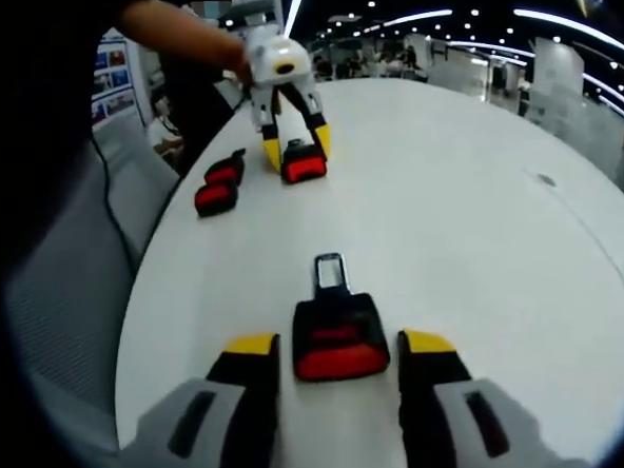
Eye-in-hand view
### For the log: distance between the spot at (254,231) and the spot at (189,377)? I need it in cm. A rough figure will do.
Roughly 15 centimeters in a straight line.

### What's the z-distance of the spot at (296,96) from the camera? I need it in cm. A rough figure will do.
27 centimeters from the camera.

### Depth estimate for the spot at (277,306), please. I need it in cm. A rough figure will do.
Looks like 15 centimeters.

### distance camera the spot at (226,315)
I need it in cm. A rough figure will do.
15 centimeters, roughly.

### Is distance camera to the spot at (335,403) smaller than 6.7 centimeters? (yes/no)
No

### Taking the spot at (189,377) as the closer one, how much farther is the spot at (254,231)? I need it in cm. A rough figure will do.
Roughly 10 centimeters.

